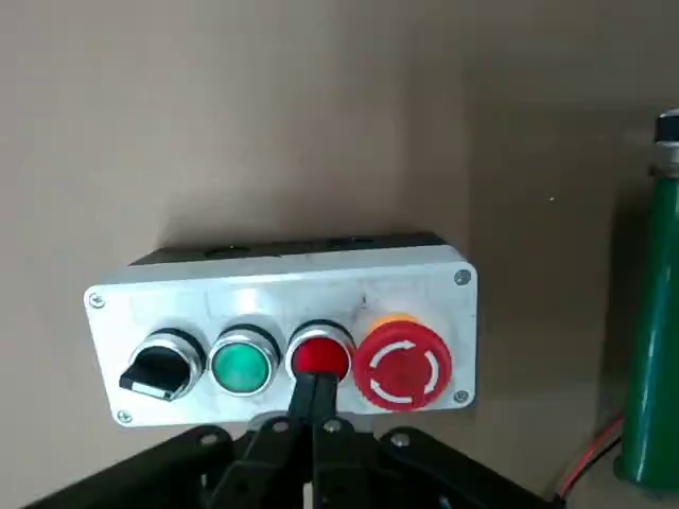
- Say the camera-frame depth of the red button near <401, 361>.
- 0.158 meters
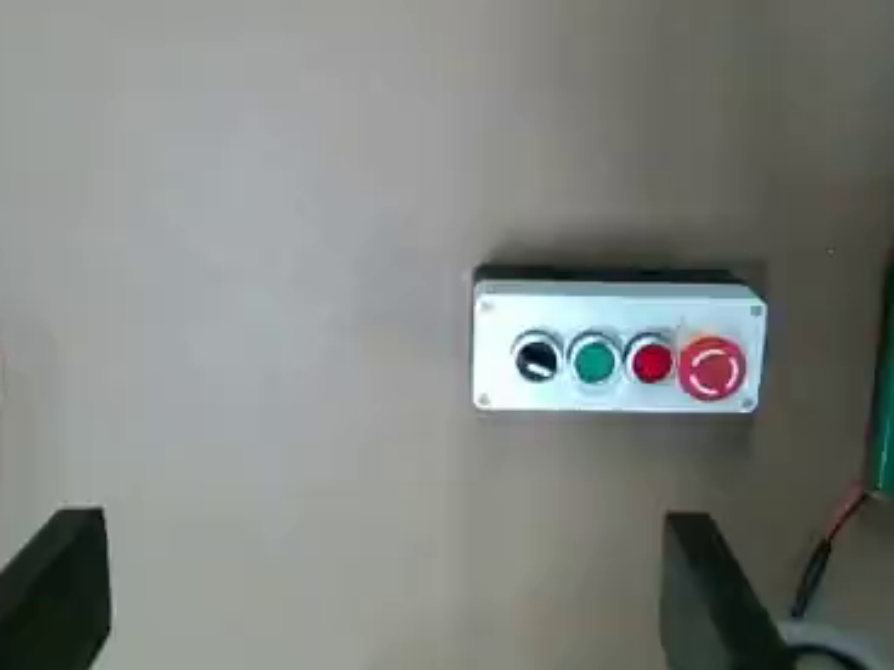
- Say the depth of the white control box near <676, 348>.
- 0.548 meters
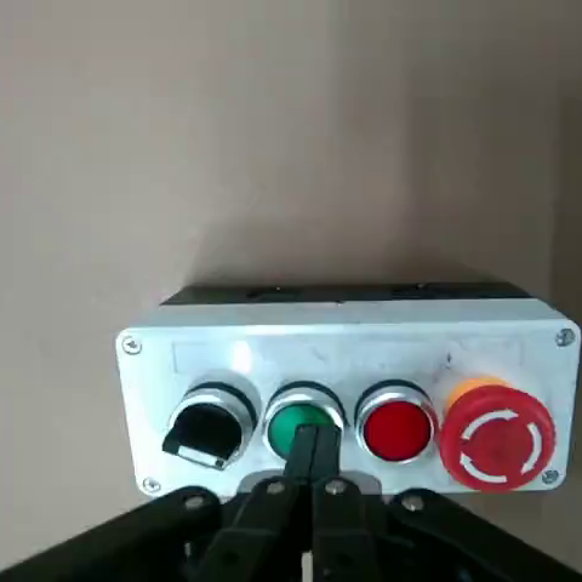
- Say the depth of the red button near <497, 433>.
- 0.154 meters
